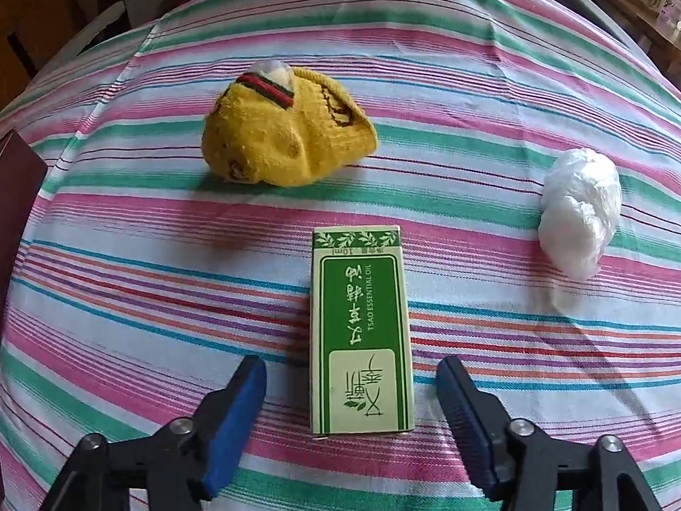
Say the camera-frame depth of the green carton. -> The camera is 10.2 centimetres from the green carton.
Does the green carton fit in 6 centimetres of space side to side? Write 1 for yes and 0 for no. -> 1
